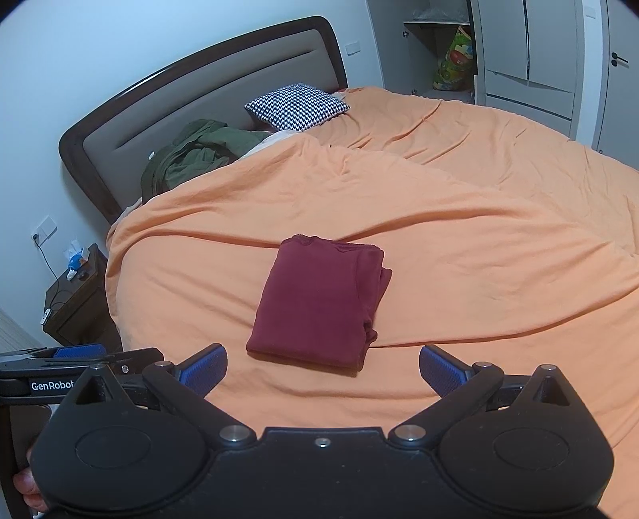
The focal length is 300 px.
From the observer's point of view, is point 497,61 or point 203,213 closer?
point 203,213

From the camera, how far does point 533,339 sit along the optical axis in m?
0.424

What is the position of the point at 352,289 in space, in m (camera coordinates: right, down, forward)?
(0.051, 0.027, 0.584)

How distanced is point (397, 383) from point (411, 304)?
159mm

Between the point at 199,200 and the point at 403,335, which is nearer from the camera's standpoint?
the point at 403,335

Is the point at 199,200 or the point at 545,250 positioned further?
the point at 199,200

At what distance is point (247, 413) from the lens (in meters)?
0.465

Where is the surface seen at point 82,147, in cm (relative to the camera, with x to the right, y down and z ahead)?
(-120.5, -63.0, 101.5)

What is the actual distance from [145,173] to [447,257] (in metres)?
1.347

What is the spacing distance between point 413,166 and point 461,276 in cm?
41.1

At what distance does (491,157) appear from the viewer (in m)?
0.968

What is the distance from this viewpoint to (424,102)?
140.6 centimetres

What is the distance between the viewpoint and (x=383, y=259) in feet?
2.043

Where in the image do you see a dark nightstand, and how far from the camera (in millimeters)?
[80, 303], 1115 millimeters

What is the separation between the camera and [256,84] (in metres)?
1.483

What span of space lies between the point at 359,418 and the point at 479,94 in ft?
8.505

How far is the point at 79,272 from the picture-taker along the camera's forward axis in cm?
116.9

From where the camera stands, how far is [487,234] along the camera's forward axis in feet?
1.938
